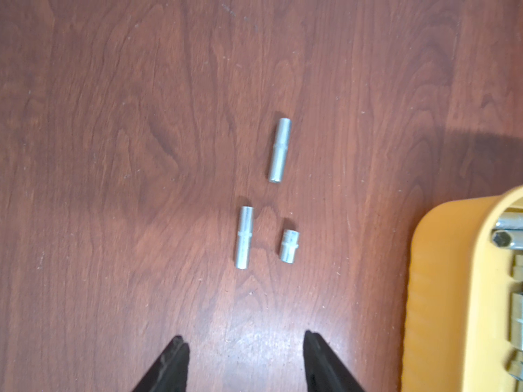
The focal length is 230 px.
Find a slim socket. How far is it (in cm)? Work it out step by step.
Position in the image: (279, 152)
Opposite edges: (274, 182), (285, 118)
Apparent size = √((285 − 274)² + (182 − 118)²) = 65 px
True size ≈ 4.9 cm
Distance from the camera = focal length × true size ÷ apparent size = 230 × 4.9 ÷ 65 = 17.3 cm
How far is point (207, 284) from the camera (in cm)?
19.0
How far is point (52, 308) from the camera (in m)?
0.176
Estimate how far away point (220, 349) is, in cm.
19.3
